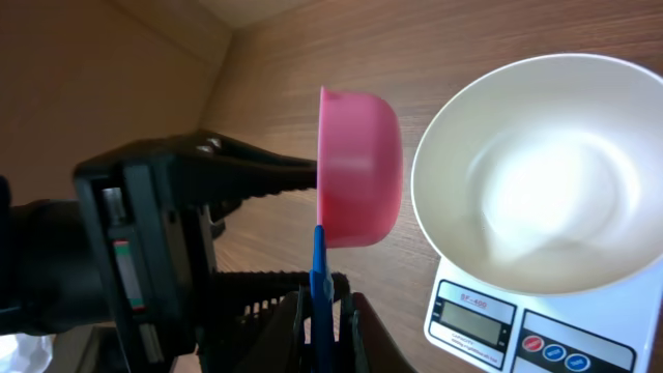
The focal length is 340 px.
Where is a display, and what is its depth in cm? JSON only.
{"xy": [484, 327], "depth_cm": 28.8}
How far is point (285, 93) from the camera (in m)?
0.634
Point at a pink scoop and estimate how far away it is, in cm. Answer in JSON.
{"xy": [359, 148], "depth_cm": 12.2}
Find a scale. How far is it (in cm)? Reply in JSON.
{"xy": [516, 333], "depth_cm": 27.1}
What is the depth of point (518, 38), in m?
0.364
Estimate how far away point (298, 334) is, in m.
0.073
